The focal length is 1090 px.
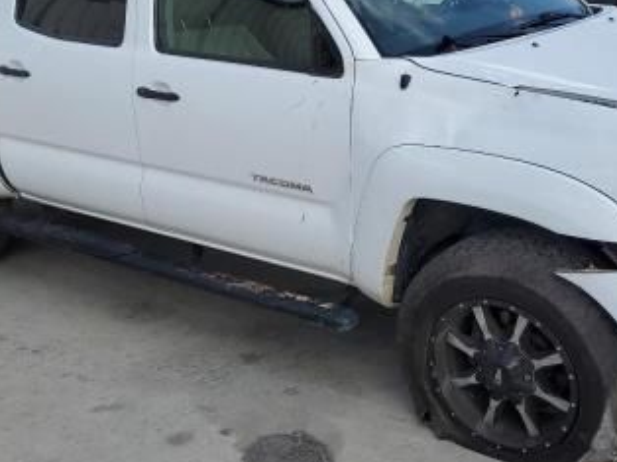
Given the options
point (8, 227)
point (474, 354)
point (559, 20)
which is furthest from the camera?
point (8, 227)

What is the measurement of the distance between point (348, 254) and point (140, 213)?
1.20m

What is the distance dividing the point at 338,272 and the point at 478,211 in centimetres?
64

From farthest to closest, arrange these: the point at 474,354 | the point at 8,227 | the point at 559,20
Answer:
1. the point at 8,227
2. the point at 559,20
3. the point at 474,354

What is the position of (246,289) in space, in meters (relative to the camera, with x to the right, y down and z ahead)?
(-0.25, 0.24, 4.39)

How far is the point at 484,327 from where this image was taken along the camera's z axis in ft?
11.9

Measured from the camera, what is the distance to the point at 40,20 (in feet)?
16.7

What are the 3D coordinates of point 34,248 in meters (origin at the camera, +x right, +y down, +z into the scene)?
(-1.60, 0.10, 6.44)

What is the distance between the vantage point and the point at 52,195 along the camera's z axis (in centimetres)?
526

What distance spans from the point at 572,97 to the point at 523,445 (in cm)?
118

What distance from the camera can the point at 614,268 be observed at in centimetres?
339

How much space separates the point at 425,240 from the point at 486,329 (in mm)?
431

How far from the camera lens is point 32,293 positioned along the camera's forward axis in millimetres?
5691

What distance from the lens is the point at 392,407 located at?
166 inches

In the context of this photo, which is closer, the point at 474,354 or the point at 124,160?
the point at 474,354

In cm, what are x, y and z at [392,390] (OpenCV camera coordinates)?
(34, 64, 437)

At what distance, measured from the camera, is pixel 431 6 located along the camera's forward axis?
13.7 ft

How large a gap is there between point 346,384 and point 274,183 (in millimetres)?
895

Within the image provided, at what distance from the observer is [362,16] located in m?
3.94

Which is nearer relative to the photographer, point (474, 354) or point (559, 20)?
point (474, 354)

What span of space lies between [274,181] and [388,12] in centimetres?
76

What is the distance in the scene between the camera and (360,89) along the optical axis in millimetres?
3814
